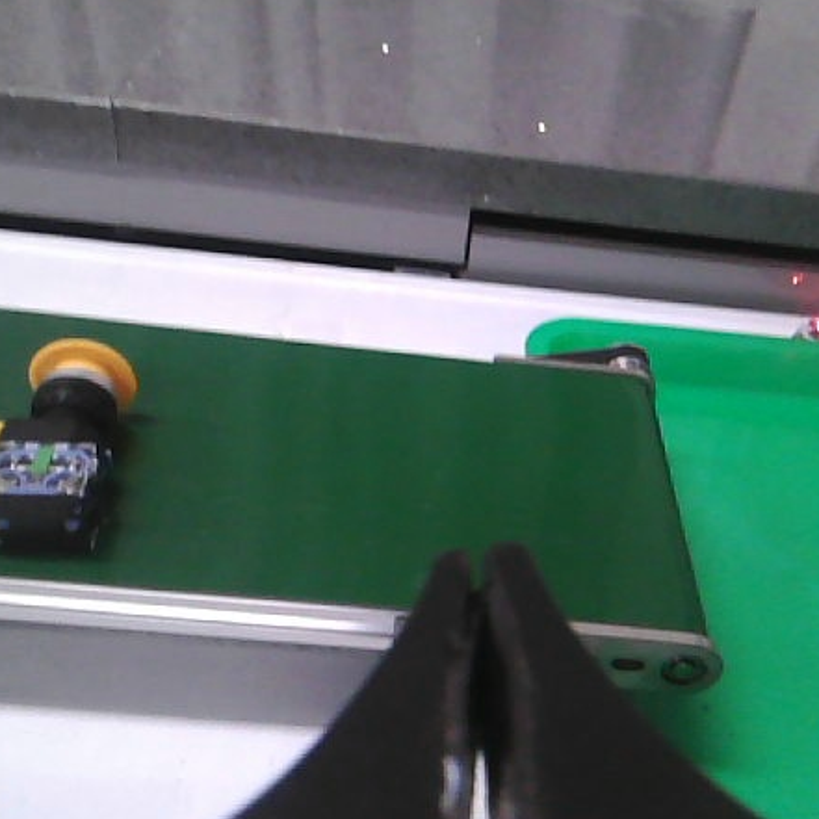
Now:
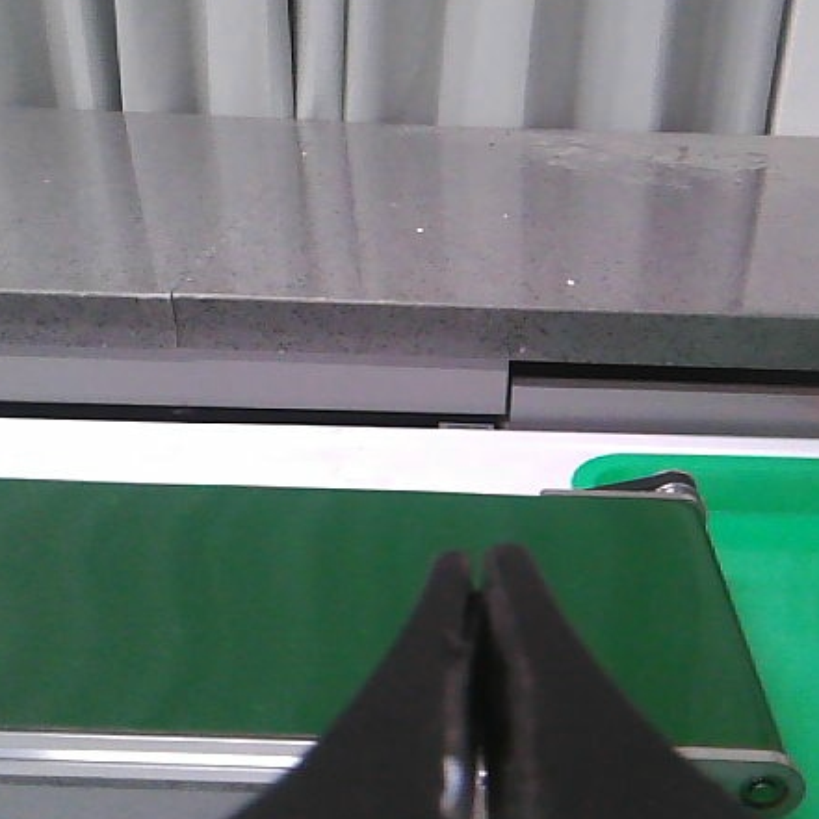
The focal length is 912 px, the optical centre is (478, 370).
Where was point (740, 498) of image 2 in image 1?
[689, 369]
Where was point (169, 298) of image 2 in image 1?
[110, 106]
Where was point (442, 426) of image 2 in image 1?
[398, 270]
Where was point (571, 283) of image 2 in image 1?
[541, 126]
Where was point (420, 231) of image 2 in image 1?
[386, 49]
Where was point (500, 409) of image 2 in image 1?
[458, 258]
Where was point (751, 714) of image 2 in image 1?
[679, 596]
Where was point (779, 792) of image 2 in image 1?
[698, 670]
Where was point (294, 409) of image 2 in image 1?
[242, 238]
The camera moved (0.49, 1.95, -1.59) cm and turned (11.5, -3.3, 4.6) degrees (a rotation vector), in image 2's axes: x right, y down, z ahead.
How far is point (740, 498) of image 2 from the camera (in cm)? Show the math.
Match in image 1: (689, 369)
Lens distortion: small
With the camera's turn undone = (689, 369) rotated by (-11.5, 3.3, -4.6) degrees = (756, 536)
Disparity in y = 536 - 498 = 38 px
Pixels from centre = 536 - 370 = 166 px
Depth = (focal length * move down - pixels from centre * move ahead) / disparity = (912 * 1.95 - 166 * (-1.59)) / 38 = (1778.4 - (-263.94)) / 38 = 2042.34 / 38 = 53.7 cm
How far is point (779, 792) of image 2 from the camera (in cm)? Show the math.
Match in image 1: (698, 670)
Lens distortion: small
With the camera's turn undone = (698, 670) rotated by (-11.5, 3.3, -4.6) degrees = (812, 874)
Disparity in y = 874 - 792 = 82 px
Pixels from centre = 874 - 370 = 504 px
Depth = (focal length * move down - pixels from centre * move ahead) / disparity = (912 * 1.95 - 504 * (-1.59)) / 82 = (1778.4 - (-801.36)) / 82 = 2579.76 / 82 = 31.5 cm
